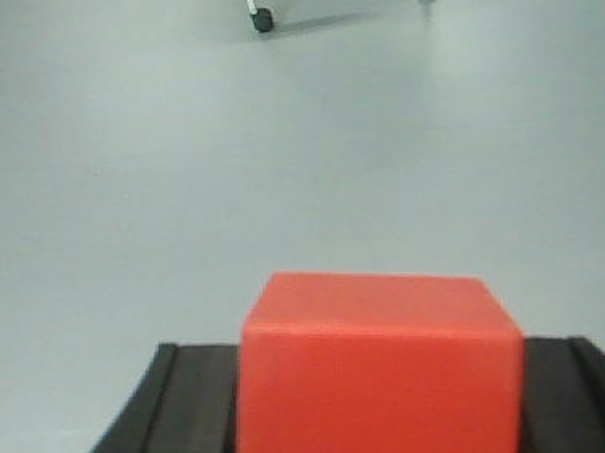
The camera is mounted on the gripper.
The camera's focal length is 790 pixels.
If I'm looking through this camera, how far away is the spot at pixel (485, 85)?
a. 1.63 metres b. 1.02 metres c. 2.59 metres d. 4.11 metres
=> a.
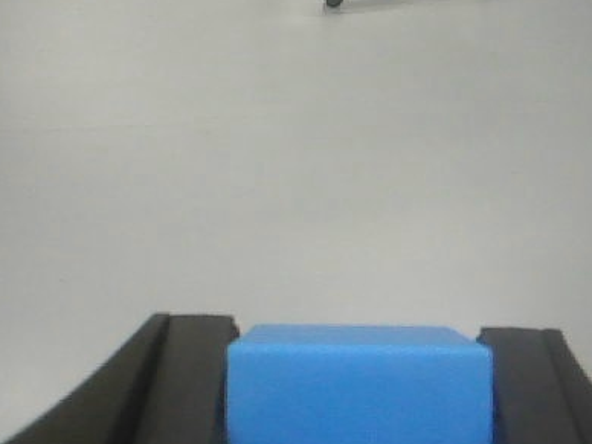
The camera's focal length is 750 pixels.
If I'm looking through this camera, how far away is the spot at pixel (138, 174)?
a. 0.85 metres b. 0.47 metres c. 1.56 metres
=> c.
